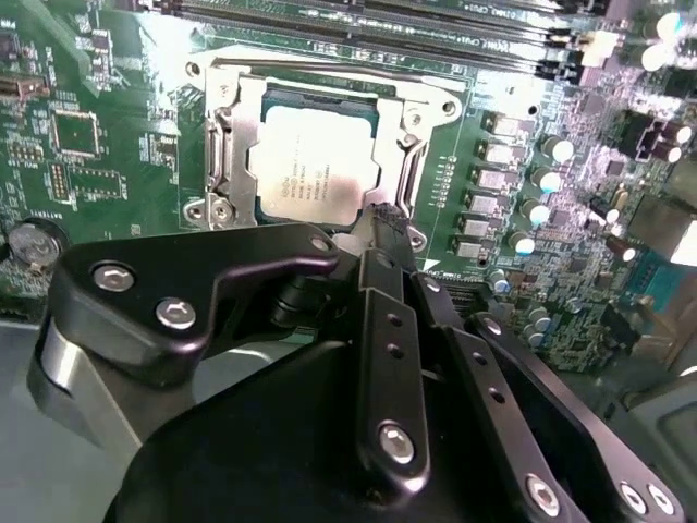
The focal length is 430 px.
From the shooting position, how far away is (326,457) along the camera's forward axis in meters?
0.065

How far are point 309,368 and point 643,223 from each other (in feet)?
0.542

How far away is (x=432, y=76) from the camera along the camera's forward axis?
0.155 m

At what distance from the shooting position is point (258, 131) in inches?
6.21

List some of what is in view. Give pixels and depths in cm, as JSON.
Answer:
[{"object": "cpu cover", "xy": [419, 113], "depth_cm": 15.6}]

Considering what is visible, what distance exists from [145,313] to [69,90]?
131mm

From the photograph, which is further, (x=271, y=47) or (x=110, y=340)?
(x=271, y=47)

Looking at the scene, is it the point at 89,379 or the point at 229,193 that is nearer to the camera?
the point at 89,379

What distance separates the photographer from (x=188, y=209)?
0.179 metres

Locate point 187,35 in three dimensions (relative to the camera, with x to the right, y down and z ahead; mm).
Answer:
(-55, -77, 148)

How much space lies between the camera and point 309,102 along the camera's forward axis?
154mm

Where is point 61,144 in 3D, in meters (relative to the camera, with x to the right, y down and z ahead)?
(-0.111, -0.044, 0.166)

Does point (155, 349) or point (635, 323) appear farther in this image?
point (635, 323)

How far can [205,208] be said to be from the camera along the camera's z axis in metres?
0.177

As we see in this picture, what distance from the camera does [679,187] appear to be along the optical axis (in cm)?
16.9

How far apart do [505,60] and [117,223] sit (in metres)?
0.167

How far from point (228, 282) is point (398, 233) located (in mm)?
75

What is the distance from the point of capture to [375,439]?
63 millimetres
